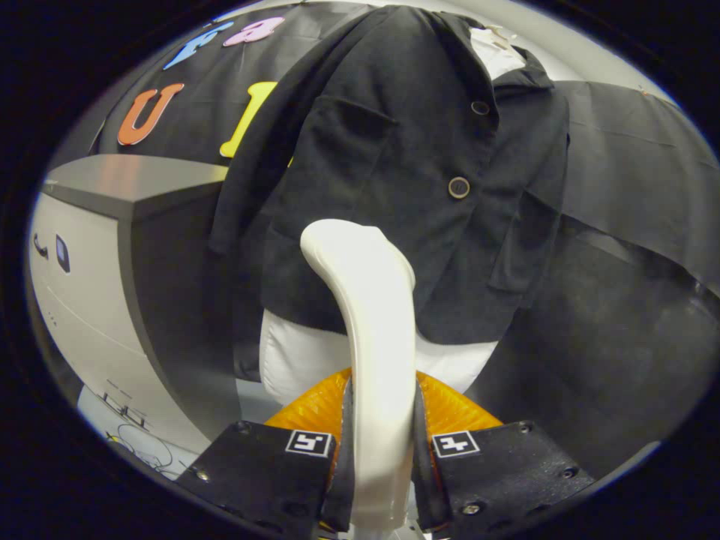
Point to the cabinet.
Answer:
(127, 226)

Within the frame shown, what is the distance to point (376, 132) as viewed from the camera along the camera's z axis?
171 mm

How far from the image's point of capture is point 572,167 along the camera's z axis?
383mm

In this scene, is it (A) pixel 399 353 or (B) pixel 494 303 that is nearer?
(A) pixel 399 353

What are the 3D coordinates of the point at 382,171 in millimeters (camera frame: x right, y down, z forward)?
(16, -94, 185)

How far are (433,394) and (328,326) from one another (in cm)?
12.6

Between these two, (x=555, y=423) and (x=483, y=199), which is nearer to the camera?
(x=483, y=199)

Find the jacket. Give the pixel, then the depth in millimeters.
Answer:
(397, 180), 188 millimeters

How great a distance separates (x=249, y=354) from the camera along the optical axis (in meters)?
0.890

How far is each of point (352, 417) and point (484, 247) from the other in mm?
214

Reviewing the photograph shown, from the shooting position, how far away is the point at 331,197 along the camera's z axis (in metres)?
0.187

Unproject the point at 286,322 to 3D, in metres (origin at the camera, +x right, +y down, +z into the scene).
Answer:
(-0.069, 0.054, 0.210)

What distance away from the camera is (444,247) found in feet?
0.689

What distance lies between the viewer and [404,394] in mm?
99

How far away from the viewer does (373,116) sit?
6.51 inches

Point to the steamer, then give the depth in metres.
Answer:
(371,337), 0.114 metres

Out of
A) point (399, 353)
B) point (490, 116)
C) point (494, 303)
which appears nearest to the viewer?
point (399, 353)

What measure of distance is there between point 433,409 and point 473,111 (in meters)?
0.281

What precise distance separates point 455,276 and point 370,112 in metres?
0.195

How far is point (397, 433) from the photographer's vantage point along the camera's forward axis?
0.085 meters
